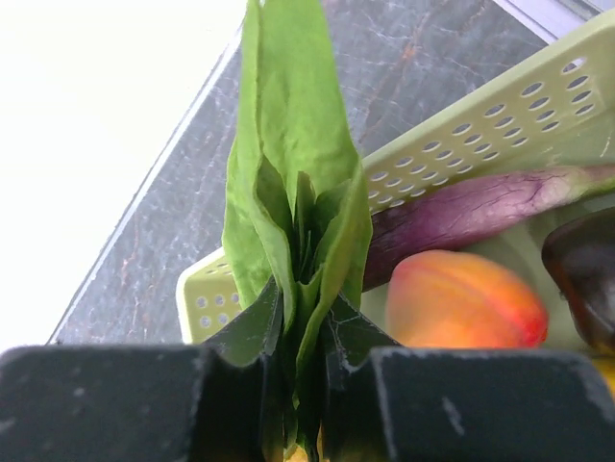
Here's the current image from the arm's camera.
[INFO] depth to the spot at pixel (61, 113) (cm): 40.9
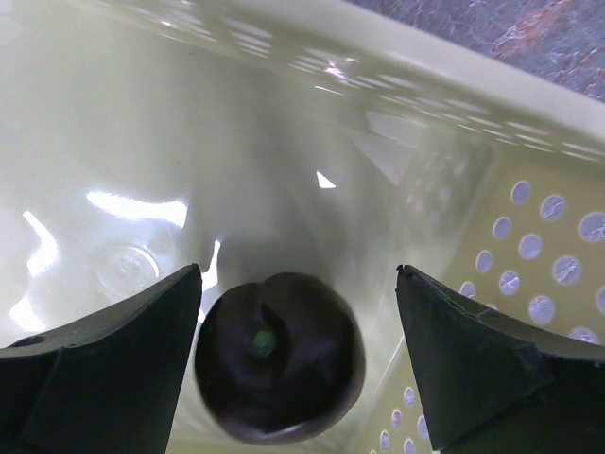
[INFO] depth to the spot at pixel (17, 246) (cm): 14.7
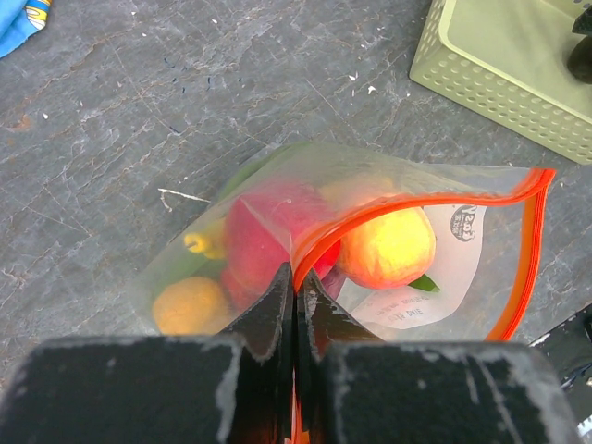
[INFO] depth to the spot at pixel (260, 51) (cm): 38.3
